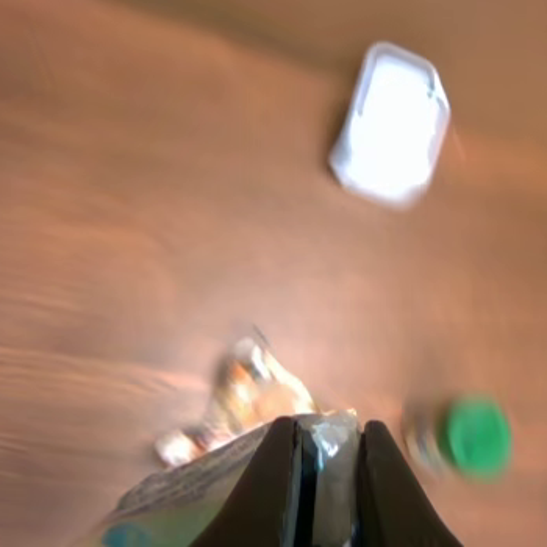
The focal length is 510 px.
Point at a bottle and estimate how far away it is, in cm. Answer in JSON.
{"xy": [457, 430], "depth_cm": 44.8}
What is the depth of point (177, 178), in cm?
51.1
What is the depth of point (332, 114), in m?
0.602
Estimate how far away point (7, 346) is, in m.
0.416
